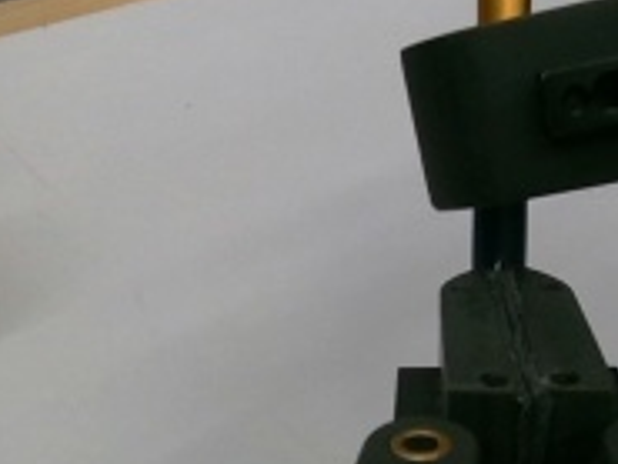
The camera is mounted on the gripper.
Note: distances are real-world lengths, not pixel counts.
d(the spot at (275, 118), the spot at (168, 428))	16.0 centimetres
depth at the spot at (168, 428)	21.1 centimetres
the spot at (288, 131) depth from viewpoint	32.0 centimetres
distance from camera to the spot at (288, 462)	19.8 centimetres
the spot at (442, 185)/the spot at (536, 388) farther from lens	The spot at (442, 185)
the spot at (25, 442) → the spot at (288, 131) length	16.4 centimetres
